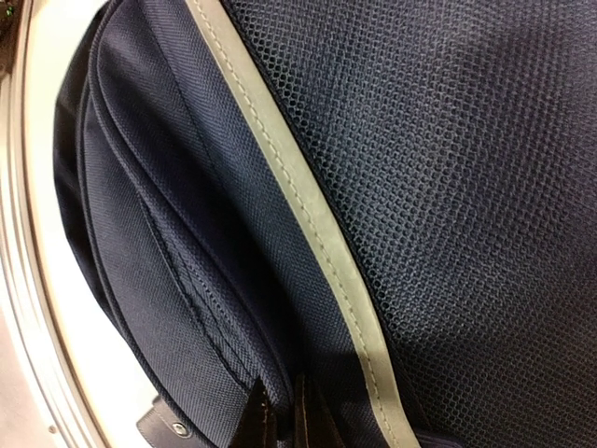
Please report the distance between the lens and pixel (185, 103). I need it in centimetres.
9.1
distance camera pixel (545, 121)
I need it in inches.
2.4
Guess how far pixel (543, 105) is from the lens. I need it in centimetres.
6.2
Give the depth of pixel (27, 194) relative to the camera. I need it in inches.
10.0
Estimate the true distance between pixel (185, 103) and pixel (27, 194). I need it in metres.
0.291
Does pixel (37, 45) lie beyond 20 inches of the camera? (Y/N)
N
